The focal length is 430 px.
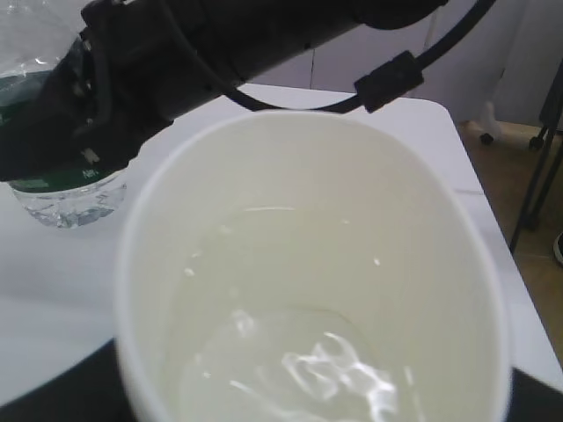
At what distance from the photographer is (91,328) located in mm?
262

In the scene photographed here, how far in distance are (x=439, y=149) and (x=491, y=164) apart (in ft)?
3.33

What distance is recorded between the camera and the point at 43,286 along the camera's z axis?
11.20 inches

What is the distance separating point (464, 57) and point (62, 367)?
1307 millimetres

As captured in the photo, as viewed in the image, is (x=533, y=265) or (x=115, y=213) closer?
(x=115, y=213)

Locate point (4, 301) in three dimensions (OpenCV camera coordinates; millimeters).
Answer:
(-175, 66, 276)

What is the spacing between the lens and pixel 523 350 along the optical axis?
10.55 inches

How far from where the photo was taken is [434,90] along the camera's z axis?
1.33 m

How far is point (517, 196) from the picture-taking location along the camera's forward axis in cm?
121.9

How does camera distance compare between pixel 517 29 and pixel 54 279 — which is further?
pixel 517 29

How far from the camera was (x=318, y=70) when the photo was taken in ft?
4.22

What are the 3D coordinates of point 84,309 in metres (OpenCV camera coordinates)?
(-0.123, 0.070, 0.272)

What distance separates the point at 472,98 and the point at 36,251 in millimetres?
1337

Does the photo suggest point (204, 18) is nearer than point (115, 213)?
Yes

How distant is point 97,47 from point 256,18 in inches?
2.89

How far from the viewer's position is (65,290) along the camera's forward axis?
282 mm

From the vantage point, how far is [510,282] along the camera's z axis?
0.31m

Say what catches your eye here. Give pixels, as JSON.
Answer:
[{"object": "cup", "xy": [308, 264]}]
